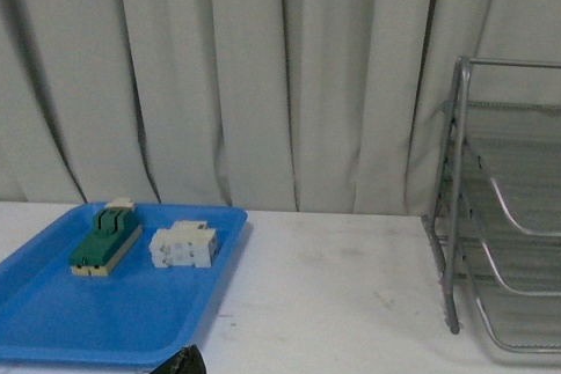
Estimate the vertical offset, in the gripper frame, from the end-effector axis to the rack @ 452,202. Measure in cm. Down by 13.8 cm.
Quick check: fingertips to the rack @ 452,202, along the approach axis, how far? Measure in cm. 40.0 cm.
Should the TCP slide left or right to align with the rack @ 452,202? Right.
